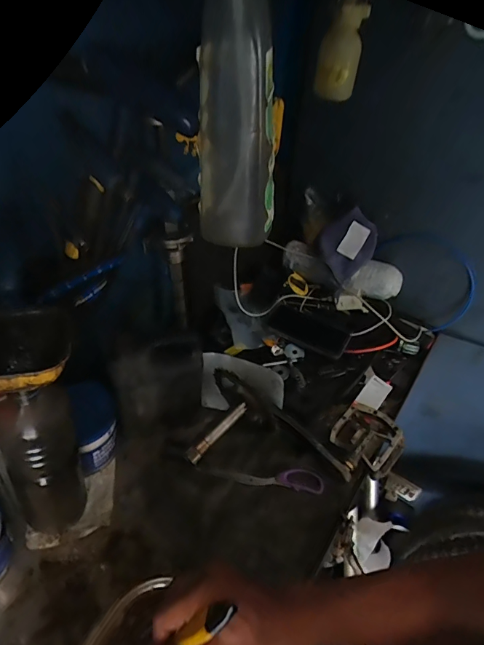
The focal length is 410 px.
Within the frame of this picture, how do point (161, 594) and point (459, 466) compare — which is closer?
point (161, 594)

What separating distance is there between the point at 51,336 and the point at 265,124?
288 mm

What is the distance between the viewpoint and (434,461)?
107.2 centimetres

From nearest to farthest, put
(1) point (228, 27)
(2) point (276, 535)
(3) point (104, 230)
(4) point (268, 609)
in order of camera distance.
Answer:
(1) point (228, 27) < (4) point (268, 609) < (3) point (104, 230) < (2) point (276, 535)

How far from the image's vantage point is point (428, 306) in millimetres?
900

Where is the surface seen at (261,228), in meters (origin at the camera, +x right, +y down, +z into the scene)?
(0.016, -0.076, 0.327)

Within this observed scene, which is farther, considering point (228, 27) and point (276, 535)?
point (276, 535)

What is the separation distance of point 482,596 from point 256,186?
15.47 inches

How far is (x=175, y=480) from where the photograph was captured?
60.2 centimetres

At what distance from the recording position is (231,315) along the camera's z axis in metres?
0.764

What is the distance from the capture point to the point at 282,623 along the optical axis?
1.207 ft

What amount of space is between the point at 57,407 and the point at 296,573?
0.365m

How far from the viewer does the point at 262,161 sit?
0.290 meters

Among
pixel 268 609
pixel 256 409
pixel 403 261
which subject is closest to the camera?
pixel 268 609

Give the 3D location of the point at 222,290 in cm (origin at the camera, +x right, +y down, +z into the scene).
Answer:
(-3.8, -6.2, 78.4)

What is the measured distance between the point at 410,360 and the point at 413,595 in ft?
1.673

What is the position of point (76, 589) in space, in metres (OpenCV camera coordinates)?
(-0.206, 0.333, 0.516)

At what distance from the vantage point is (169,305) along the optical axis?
0.679 metres

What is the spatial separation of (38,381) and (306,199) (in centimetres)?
69.1

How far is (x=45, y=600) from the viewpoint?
487mm

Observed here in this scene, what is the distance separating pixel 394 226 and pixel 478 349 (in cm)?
32.3

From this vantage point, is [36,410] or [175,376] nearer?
[36,410]

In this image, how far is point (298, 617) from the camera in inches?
14.66
